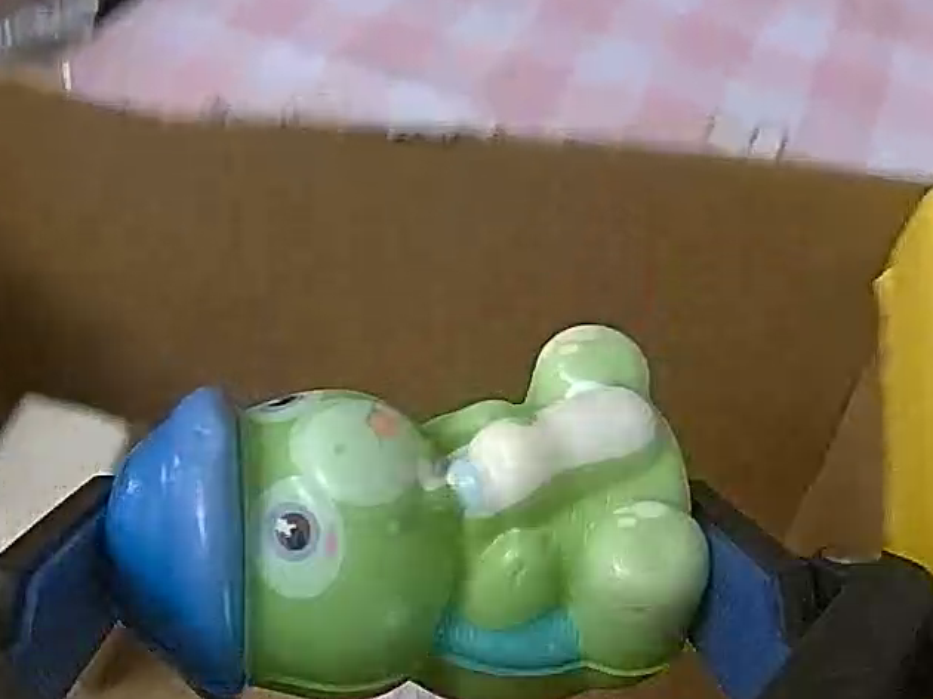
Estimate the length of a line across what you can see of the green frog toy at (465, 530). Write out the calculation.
True span ≈ 6.5 cm
Opposite edges: (115, 591), (687, 492)
Span in pixels = √((687 - 115)² + (591 - 492)²) = 581 px
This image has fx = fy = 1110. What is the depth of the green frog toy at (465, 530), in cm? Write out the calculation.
Depth = focal length × true span / span in pixels = 1110 × 6.5 / 581 = 12.4 cm
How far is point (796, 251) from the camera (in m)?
0.19
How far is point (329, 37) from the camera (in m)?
0.41
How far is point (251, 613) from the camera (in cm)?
11.1
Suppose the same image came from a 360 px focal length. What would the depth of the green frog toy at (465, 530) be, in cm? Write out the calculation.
Depth = focal length × true span / span in pixels = 360 × 6.5 / 581 = 4.0 cm
